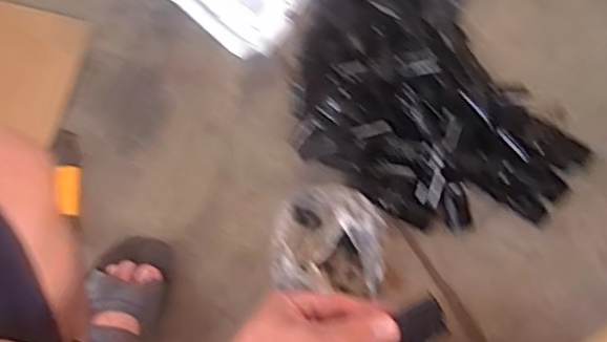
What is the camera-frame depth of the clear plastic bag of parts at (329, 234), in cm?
80.6
